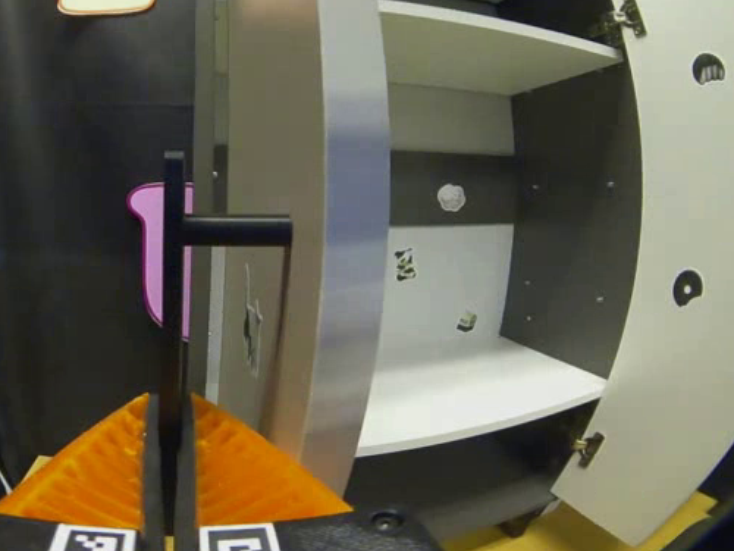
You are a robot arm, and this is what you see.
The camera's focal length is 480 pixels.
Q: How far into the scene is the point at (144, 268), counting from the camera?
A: around 697 mm
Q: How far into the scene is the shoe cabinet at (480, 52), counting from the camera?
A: around 453 mm
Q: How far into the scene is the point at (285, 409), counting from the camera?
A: around 145 mm
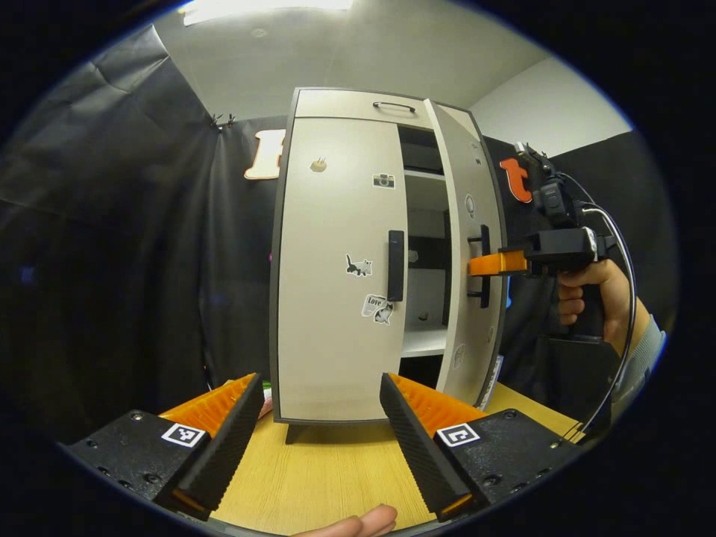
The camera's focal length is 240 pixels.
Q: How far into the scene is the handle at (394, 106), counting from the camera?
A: around 500 mm
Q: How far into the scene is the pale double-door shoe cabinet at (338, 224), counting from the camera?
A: around 447 mm
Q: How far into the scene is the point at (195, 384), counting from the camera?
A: around 697 mm
